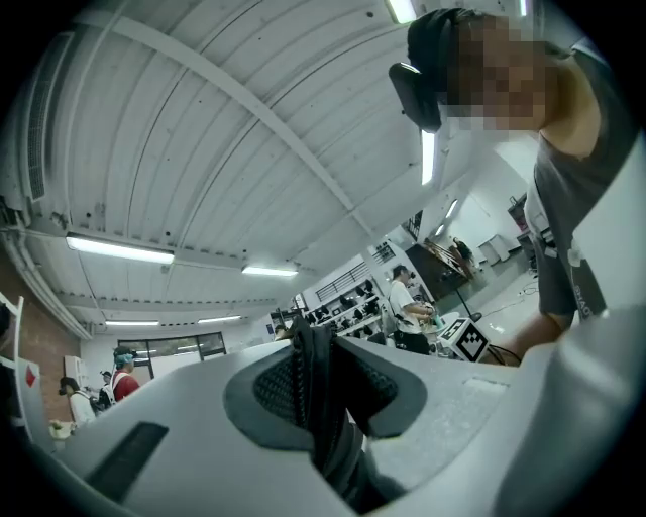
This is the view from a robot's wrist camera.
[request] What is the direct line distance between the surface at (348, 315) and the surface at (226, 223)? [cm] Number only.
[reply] 319
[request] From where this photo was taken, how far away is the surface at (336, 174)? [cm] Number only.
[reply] 189
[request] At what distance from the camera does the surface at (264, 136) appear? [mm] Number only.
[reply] 1151
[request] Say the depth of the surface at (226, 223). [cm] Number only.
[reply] 180
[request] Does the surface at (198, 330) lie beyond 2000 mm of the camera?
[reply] Yep
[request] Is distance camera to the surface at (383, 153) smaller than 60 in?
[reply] Nope
